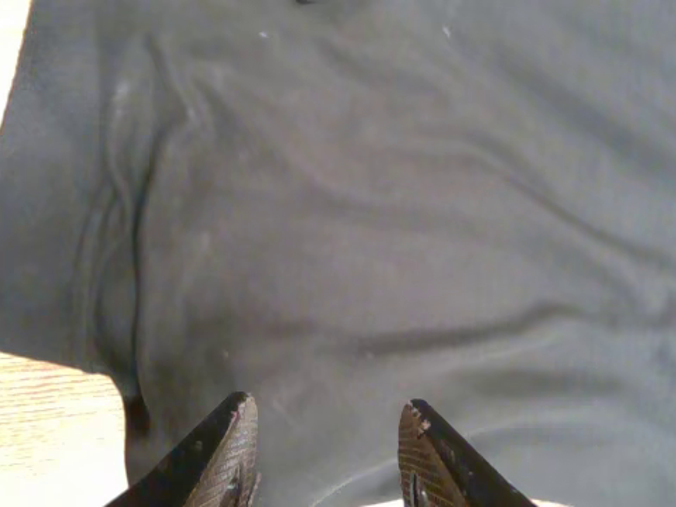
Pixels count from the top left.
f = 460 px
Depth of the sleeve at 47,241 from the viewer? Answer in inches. about 9.3in
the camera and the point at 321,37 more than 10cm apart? yes
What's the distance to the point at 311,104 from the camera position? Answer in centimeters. about 25.6cm
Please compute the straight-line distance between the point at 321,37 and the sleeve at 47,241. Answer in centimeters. about 18.4cm
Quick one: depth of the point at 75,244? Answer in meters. about 0.241m
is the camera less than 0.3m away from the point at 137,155 yes
